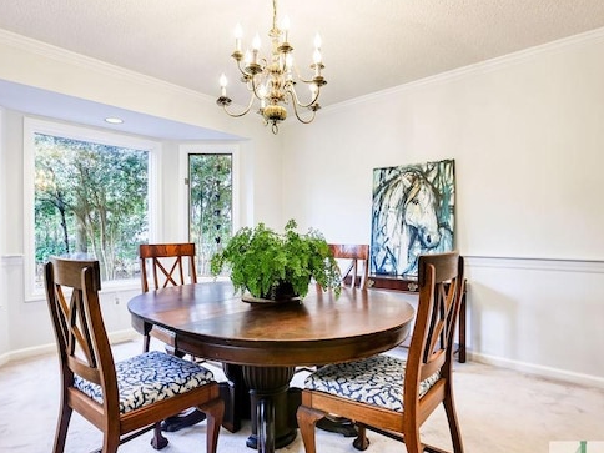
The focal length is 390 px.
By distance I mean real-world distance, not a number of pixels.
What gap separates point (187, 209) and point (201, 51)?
1965mm

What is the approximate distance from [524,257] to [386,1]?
215 centimetres

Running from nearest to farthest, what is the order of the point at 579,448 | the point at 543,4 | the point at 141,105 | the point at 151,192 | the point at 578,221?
the point at 579,448 < the point at 543,4 < the point at 578,221 < the point at 141,105 < the point at 151,192

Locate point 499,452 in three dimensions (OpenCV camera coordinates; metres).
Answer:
(1.00, 1.15, 2.00)

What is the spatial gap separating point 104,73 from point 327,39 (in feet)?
6.11

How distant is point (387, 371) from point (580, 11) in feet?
8.53

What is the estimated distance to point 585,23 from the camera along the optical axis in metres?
2.72

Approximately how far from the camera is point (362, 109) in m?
4.10

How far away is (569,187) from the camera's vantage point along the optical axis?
295 centimetres

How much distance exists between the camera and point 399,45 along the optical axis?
2967 millimetres

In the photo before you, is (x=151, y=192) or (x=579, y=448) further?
(x=151, y=192)

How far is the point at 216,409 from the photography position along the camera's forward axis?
1.62 m

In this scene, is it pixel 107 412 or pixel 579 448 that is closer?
pixel 107 412

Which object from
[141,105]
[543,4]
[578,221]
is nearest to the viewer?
[543,4]

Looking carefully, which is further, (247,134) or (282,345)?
(247,134)

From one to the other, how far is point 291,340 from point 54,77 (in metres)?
2.85

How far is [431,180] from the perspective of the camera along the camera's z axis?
3.59m

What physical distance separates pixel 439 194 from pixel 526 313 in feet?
3.89

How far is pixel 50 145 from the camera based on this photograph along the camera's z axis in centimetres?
364

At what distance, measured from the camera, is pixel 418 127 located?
3714 millimetres

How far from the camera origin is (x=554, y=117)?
301 centimetres

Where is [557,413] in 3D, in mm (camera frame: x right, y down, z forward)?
(1553, 1144, 2428)

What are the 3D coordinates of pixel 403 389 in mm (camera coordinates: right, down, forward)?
(366, 593, 1418)
